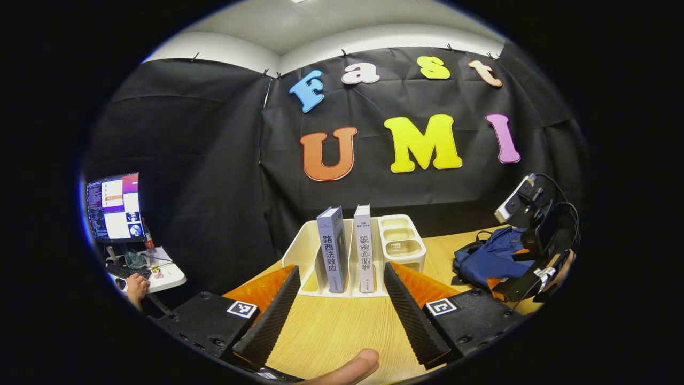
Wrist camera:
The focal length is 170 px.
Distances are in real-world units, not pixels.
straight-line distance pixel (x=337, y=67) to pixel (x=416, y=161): 818 millimetres
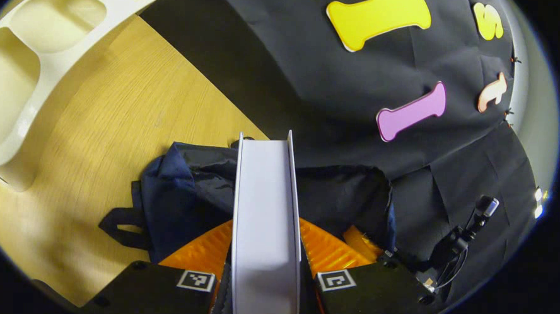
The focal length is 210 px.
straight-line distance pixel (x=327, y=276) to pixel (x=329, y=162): 661 millimetres
